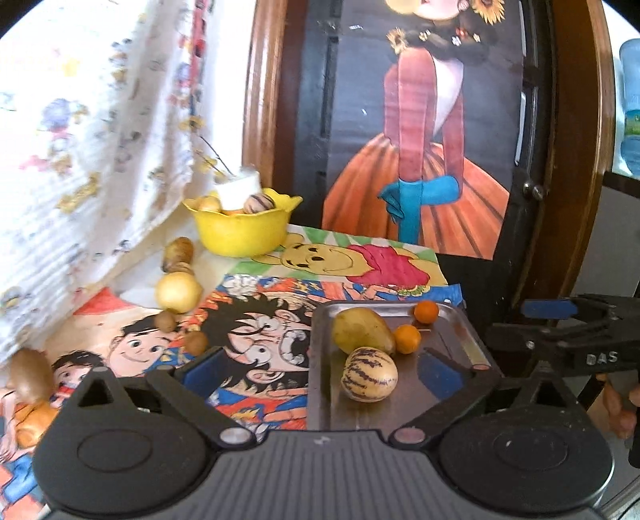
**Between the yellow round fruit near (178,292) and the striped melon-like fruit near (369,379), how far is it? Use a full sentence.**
The striped melon-like fruit near (369,379) and the yellow round fruit near (178,292) are 25.5 cm apart.

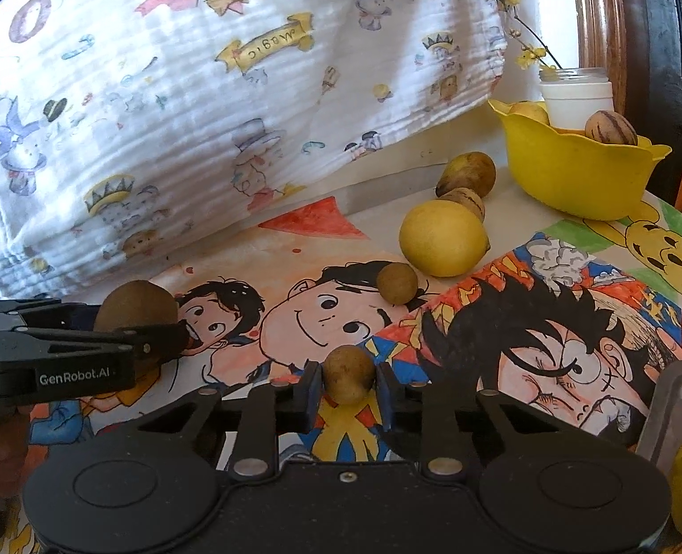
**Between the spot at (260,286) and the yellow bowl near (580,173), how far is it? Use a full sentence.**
The yellow bowl near (580,173) and the spot at (260,286) are 29.9 cm apart.

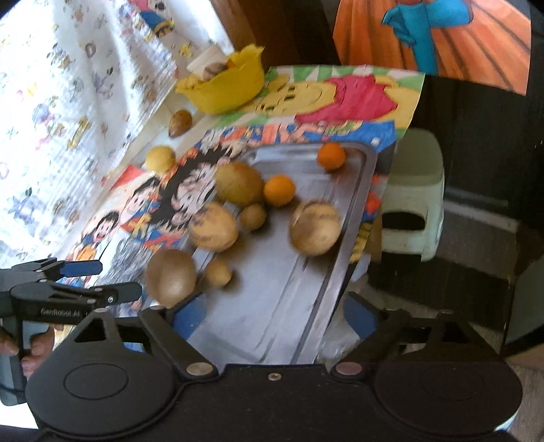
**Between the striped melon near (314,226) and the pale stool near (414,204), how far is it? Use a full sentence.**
The pale stool near (414,204) and the striped melon near (314,226) are 55.7 cm apart.

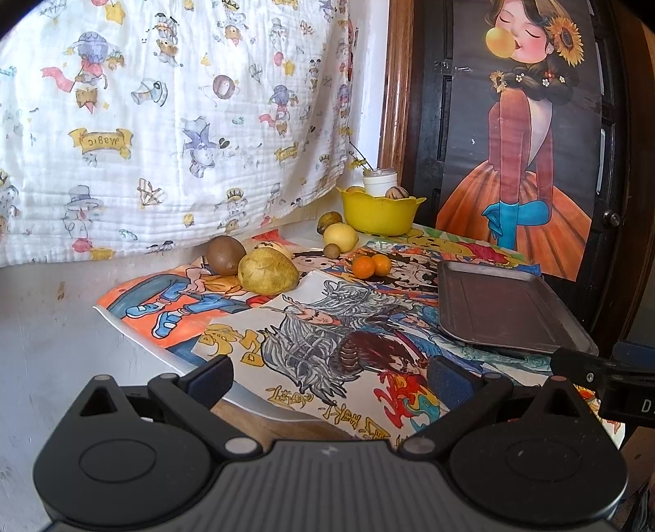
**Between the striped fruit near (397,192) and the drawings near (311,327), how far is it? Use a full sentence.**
The drawings near (311,327) and the striped fruit near (397,192) are 45.4 cm apart.

